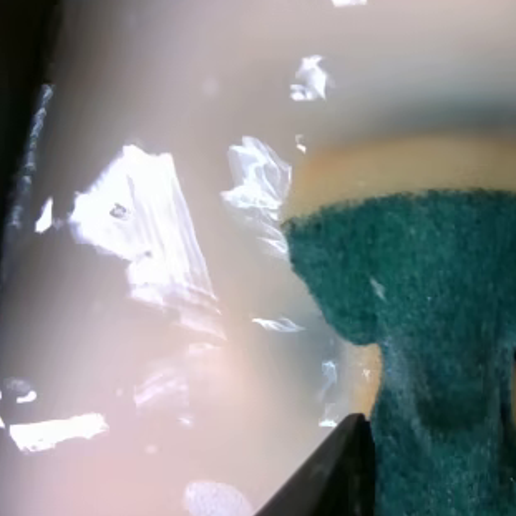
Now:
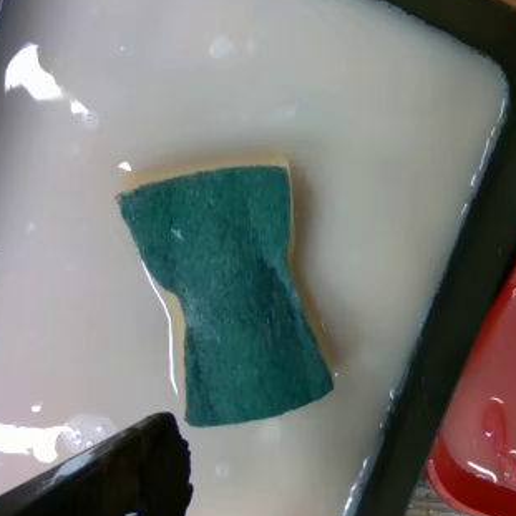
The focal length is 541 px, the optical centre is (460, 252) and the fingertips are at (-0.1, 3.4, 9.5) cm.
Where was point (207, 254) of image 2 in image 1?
[422, 337]
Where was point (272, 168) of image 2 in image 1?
out of view
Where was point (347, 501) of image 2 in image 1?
out of view
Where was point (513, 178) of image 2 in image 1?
out of view
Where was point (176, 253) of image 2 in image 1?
[378, 312]
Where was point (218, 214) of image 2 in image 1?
[451, 277]
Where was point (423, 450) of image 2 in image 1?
out of view
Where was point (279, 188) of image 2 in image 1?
out of view
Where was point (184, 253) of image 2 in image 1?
[389, 317]
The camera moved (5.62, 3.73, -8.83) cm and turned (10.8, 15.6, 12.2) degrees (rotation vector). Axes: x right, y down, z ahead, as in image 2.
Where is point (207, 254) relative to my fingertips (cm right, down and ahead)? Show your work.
Match in image 1: (422, 337)
Lens distortion: small
Without the rotation = (422, 337) rotated by (-10.8, -15.6, -12.2) degrees = (295, 478)
Shift in y = 478 - 254 = 224 px
Pixels from centre = 478 - 252 = 226 px
Depth = (focal length × move down - pixels from centre × move ahead) / shift = (541 × 3.73 - 226 × (-8.83)) / 224 = (2017.93 - (-1995.58)) / 224 = 4013.51 / 224 = 17.9 cm
Right of the camera = (x - centre x) × depth / focal length = (207 - 460) × 17.9 / 541 = -8.4 cm
Down from the camera = (y - centre y) × depth / focal length = (254 - 252) × 17.9 / 541 = 0.1 cm
Offset = (right, down, depth) - fingertips = (-8.4, 0.1, 17.9) - (-0.1, 3.4, 9.5) = (-8.3, -3.3, 8.4) cm
If I closed now, would that point be between the fingertips? no
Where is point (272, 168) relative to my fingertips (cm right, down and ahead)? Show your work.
Match in image 1: out of view, so can't triangulate
Depth ≈ 18.1 cm
Right of the camera = (x - centre x) × depth / focal length = (272 - 460) × 18.1 / 541 = -6.3 cm
Down from the camera = (y - centre y) × depth / focal length = (168 - 252) × 18.1 / 541 = -2.8 cm
Offset = (right, down, depth) - fingertips = (-6.3, -2.8, 18.1) - (-0.1, 3.4, 9.5) = (-6.2, -6.2, 8.6) cm
If I closed now, would that point be between the fingertips? no
